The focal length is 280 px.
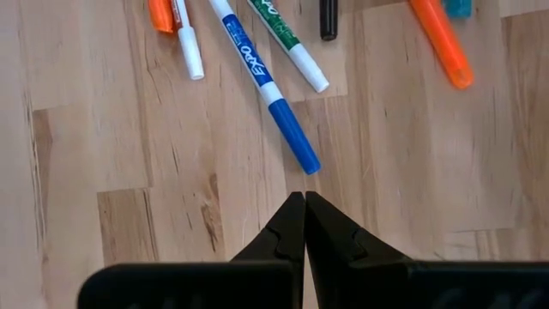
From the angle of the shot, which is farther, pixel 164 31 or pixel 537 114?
pixel 164 31

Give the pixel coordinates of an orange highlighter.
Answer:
(437, 44)

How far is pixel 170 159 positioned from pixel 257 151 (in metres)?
0.06

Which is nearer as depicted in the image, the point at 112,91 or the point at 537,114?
the point at 537,114

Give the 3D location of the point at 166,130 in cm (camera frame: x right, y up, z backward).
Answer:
(-7.5, 1.6, -18.3)

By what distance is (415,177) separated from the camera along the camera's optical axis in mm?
162

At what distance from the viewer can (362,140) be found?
16.6 cm

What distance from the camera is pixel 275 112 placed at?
163mm

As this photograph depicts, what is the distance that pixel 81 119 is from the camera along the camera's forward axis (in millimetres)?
192

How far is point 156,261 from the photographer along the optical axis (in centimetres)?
18.5

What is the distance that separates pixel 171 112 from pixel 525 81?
21.1 centimetres

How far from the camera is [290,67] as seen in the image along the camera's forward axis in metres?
0.17

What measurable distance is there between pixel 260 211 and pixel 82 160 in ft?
0.43

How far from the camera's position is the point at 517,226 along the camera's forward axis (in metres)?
0.15

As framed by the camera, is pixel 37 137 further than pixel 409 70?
Yes

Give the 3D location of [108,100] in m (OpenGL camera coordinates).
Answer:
(-0.117, 0.037, -0.189)

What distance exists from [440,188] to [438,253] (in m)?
0.04

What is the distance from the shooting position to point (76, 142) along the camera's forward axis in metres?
0.19
